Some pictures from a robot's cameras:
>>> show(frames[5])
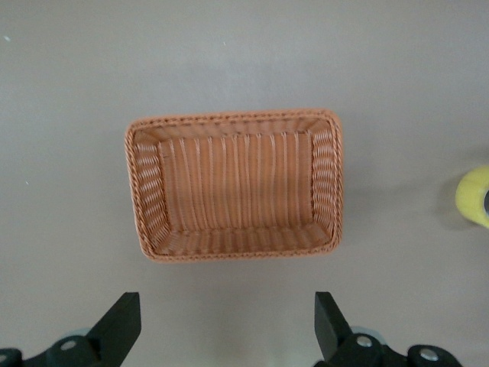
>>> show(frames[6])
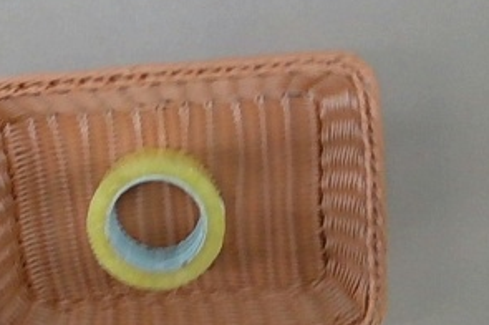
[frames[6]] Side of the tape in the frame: left.
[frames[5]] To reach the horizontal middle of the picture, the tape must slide left.
